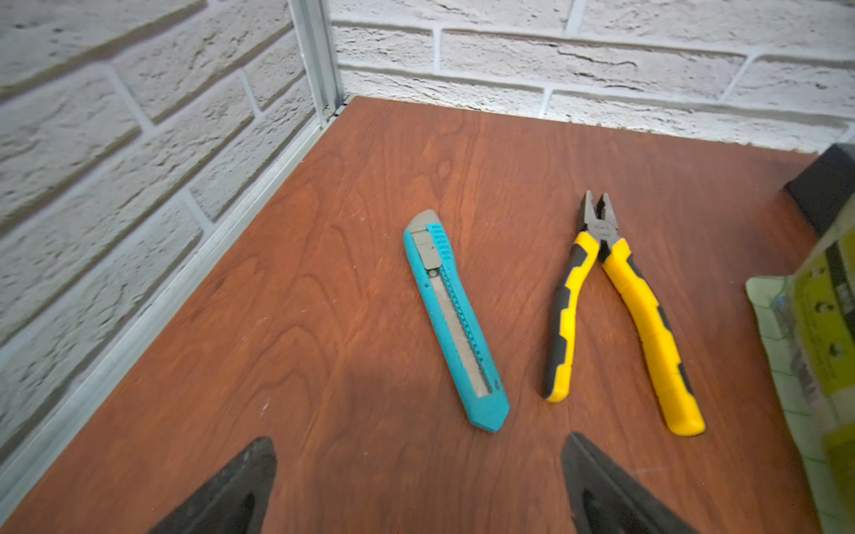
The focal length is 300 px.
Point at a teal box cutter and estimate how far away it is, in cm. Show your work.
Pixel: (455, 327)
Opposite edges: (416, 216), (495, 430)
Apparent size = sqrt((495 - 416)**2 + (430 - 216)**2) = 228 px
Actual size ~ 15.3 cm
Depth = focal length * actual size / apparent size = 300 * 15.3 / 228 = 20.1 cm
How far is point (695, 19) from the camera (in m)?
0.298
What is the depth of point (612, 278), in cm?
21.4
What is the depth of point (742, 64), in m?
0.311
